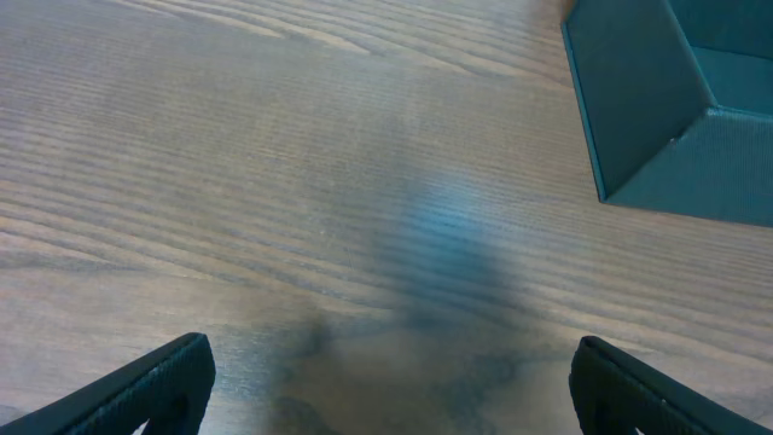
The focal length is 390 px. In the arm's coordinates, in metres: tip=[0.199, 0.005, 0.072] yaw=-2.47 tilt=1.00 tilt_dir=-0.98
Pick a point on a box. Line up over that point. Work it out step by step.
Box: at (672, 58)
Spot straight below the gripper: (360, 397)
Offset right in the image ≈ 0.142 m
Offset up in the image ≈ 0.149 m
Image right, in the arm's axes = (cos(yaw), sin(yaw)) = (cos(-2.47), sin(-2.47)) = (-0.783, -0.622)
Image up, in the arm's axes = (-sin(yaw), cos(yaw)) = (0.622, -0.783)
Move = offset right × image right + offset up × image up = 0.142 × (-0.783, -0.622) + 0.149 × (0.622, -0.783) = (-0.019, -0.205) m
New position = tip + move = (0.199, 0.005) + (-0.019, -0.205) = (0.180, -0.200) m
Distance to move = √((-0.019)² + (-0.205)²) = 0.206 m
Lined up to begin with (within 0.02 m)? 0.206 ≥ 0.02, so no
